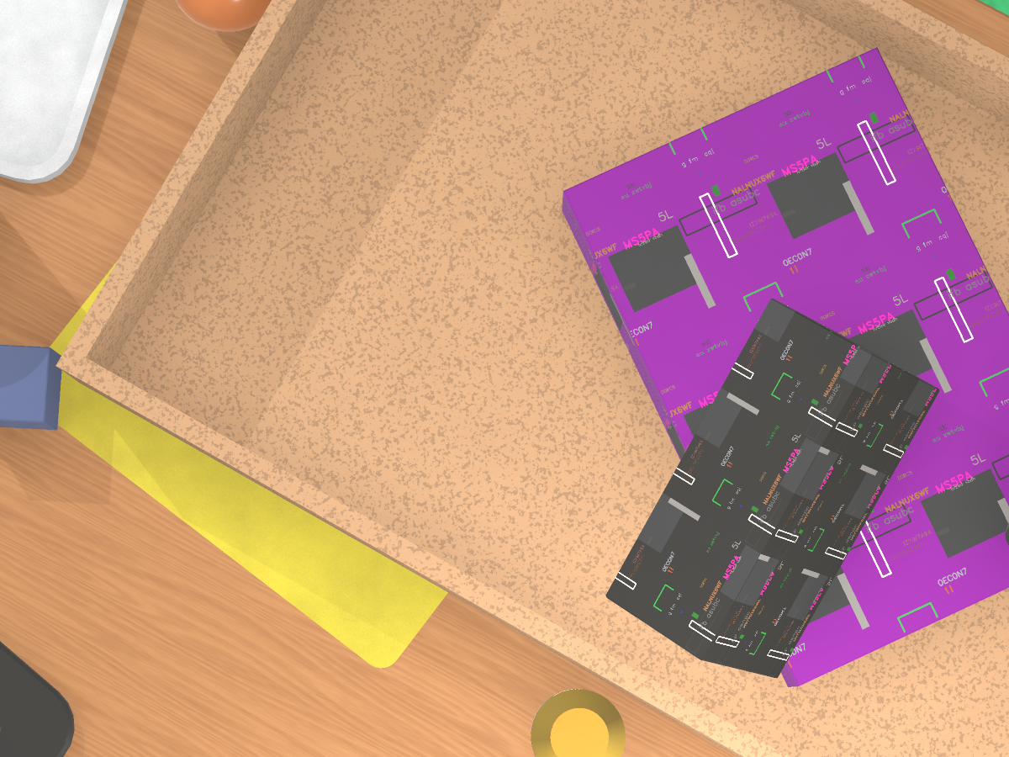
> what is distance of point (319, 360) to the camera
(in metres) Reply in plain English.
Around 1.47 meters.
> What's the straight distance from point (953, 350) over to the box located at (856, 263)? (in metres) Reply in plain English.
0.07 meters or so.
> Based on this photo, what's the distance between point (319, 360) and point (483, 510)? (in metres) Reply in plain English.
They're about 0.13 meters apart.
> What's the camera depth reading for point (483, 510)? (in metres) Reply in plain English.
Around 1.46 meters.
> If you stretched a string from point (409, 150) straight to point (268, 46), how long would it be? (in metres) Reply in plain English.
About 0.11 meters apart.
